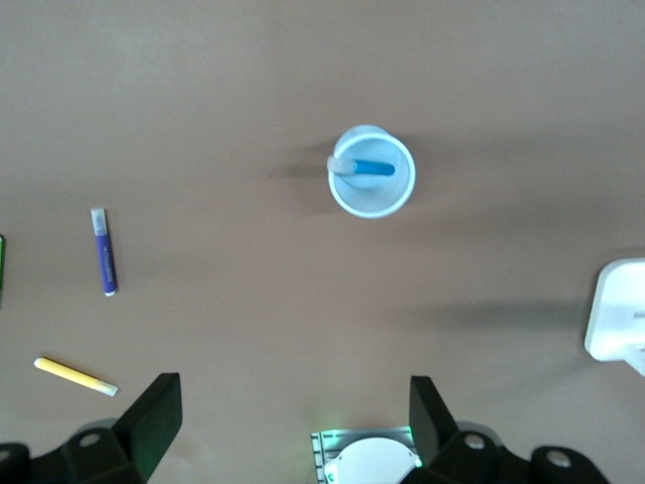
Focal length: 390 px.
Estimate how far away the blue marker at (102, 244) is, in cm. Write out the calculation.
Actual span ≈ 13.1 cm
Edges: (97, 208), (111, 296)
Span in pixels = √((111 - 97)² + (296 - 208)²) = 89 px
Depth = focal length × actual span / span in pixels = 390 × 13.1 / 89 = 57.4 cm
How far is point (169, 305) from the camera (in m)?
0.58
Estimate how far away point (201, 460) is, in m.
0.72
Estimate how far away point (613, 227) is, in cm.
52.6
